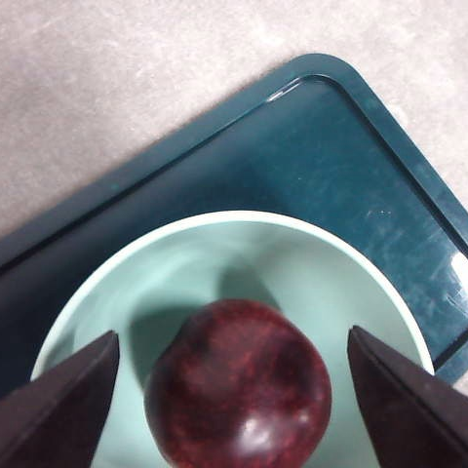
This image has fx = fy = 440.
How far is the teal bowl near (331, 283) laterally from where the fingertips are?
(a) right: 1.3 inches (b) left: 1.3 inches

(a) right: 1.3 inches

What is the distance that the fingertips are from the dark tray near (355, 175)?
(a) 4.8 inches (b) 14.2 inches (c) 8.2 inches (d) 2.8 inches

(a) 4.8 inches

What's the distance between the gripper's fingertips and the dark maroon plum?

0.5 inches

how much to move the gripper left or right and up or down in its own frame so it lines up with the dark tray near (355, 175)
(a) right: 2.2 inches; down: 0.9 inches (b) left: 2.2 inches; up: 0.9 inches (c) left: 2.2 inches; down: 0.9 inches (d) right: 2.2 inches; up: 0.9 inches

(d) right: 2.2 inches; up: 0.9 inches

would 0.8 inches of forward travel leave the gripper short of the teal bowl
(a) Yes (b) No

(a) Yes

